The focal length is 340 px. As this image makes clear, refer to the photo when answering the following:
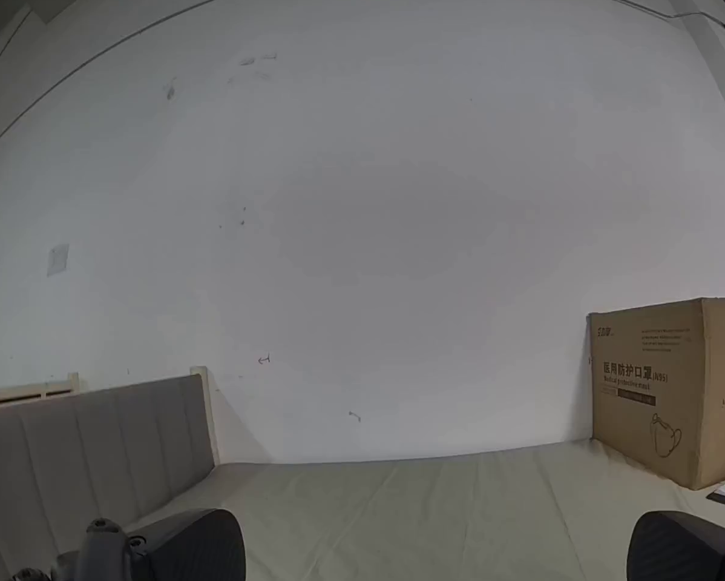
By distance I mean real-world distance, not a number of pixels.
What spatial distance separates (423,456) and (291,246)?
36.29 inches

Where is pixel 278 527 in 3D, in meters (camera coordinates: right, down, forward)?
(-0.225, 0.533, 0.668)

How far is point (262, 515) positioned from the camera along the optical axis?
0.732m

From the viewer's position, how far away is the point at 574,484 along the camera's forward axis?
67.6cm

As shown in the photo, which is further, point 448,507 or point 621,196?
point 621,196

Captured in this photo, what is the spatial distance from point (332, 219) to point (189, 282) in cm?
64.5

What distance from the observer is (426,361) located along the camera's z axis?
1.180 meters

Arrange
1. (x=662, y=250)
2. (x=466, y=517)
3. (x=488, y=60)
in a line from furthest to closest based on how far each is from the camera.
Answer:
(x=488, y=60), (x=662, y=250), (x=466, y=517)

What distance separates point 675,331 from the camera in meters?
0.625

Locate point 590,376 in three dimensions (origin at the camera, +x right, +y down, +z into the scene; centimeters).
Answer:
(86.7, 31.2, 108.2)

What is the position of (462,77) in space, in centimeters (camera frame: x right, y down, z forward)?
(39.1, -98.2, 134.6)

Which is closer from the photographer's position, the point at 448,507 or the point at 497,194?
the point at 448,507

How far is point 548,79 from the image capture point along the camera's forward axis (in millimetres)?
1292

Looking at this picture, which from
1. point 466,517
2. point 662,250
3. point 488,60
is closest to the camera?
point 466,517

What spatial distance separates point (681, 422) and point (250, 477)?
132.4 cm

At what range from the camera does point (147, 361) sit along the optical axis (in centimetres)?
133.2

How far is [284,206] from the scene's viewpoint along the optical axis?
52.93 inches

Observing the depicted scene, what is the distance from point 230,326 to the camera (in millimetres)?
1298

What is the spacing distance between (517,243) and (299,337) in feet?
2.893

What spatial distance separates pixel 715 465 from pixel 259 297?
156.3 centimetres

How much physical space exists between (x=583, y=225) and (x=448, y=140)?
64.2 centimetres

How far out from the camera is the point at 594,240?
115.7 centimetres
